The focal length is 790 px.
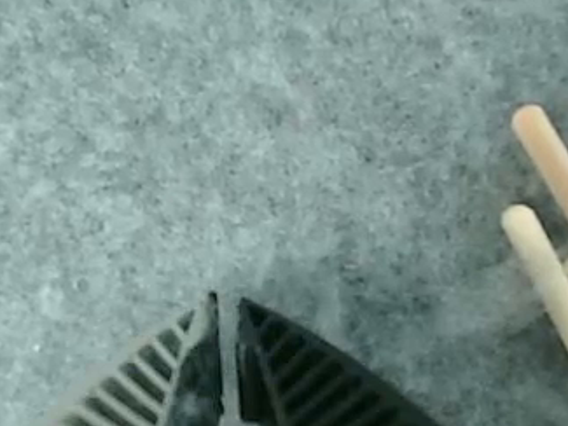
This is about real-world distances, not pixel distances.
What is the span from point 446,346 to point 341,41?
56 mm

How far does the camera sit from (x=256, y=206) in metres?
0.135

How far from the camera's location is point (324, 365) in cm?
10.8

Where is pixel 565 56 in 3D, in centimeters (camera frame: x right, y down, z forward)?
(4.9, -2.7, 13.6)

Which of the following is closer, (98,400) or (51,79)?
(98,400)

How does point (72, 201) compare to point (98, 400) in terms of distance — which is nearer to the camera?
point (98, 400)

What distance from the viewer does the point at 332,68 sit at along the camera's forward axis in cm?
13.4

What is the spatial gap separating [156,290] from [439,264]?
0.161 ft

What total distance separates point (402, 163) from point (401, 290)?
0.022 metres

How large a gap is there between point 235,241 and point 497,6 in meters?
0.060

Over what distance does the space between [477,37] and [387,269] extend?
1.69 inches

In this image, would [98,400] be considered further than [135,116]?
No

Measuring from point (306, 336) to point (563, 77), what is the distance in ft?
0.211

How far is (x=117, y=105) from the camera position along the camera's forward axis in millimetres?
133

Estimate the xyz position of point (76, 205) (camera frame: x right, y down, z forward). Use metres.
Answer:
(-0.035, -0.001, 0.133)

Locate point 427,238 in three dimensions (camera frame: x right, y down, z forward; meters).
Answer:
(0.025, 0.004, 0.137)

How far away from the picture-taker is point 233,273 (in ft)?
0.444

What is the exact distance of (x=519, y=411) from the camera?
0.140 metres

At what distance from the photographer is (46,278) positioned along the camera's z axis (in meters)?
0.134

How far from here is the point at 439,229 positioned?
13.7 centimetres

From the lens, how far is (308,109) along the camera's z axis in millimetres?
134
